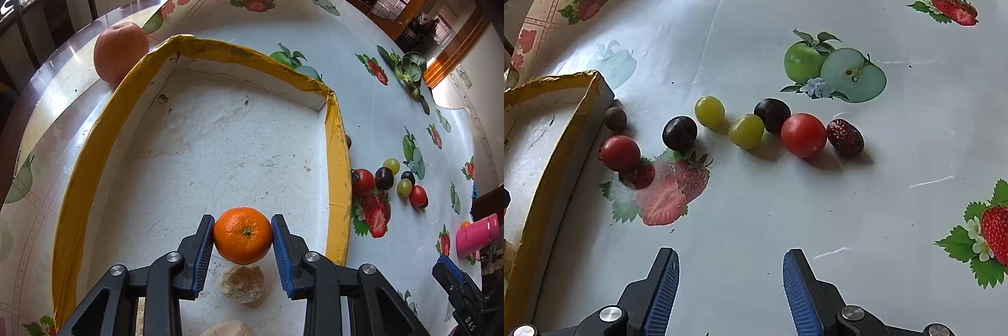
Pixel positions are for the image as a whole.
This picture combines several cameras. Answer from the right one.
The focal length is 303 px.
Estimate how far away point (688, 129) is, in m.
0.225
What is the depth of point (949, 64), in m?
0.208
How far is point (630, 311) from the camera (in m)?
0.078
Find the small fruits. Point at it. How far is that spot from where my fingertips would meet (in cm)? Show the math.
Where the fingertips would meet: at (731, 261), depth ~ 12.9 cm
Small fruits: at (748, 131), depth ~ 21.1 cm
Ahead = object depth - fingertip depth = 21.1 - 12.9 = 8.2 cm
Right of the fingertips ~ 1.3 cm
Down from the fingertips ~ -6.9 cm
Straight-line distance = sqrt(ahead**2 + right**2 + down**2) = sqrt(8.2**2 + 1.3**2 + (-6.9)**2) = 10.8 cm
